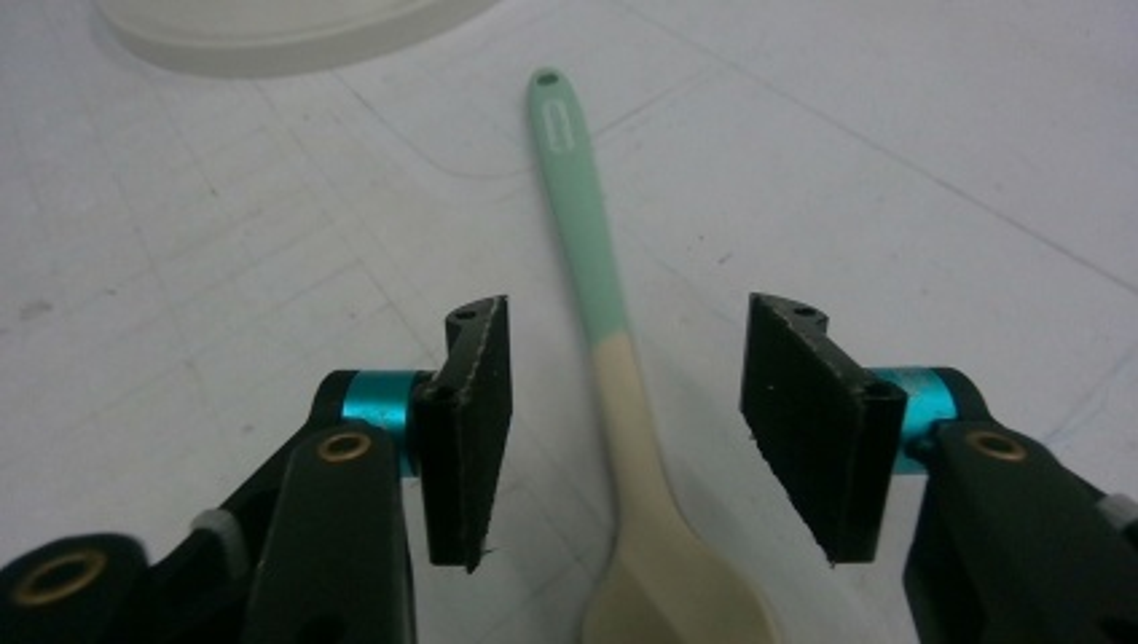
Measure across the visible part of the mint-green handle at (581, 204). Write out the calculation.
Real size ~ 1.3 cm
Endpoints: (555, 210), (602, 200)
Size in the image = sqrt((602 - 555)**2 + (210 - 200)**2) = 48 px
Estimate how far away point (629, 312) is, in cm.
13.8
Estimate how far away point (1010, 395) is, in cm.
11.7
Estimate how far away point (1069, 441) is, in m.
0.111
